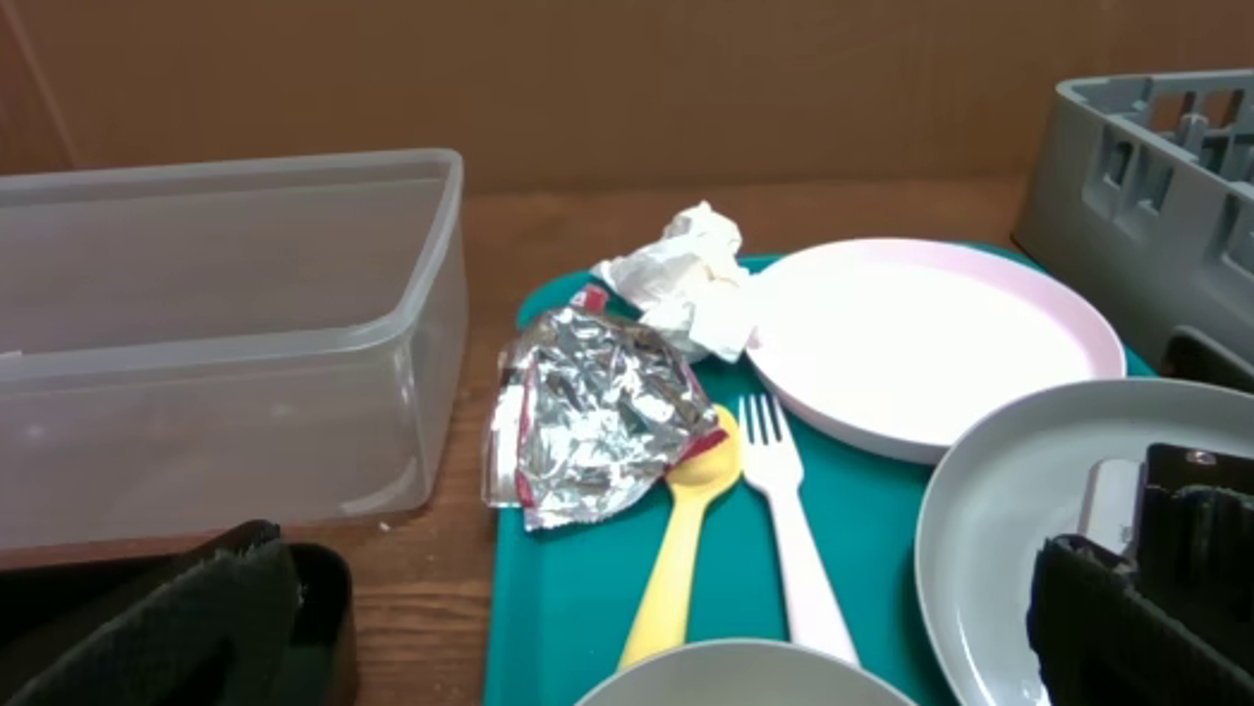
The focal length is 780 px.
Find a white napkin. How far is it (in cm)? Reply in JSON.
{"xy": [680, 278], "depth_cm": 38.0}
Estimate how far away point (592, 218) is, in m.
0.57
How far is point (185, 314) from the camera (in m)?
0.43
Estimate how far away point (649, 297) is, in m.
0.38
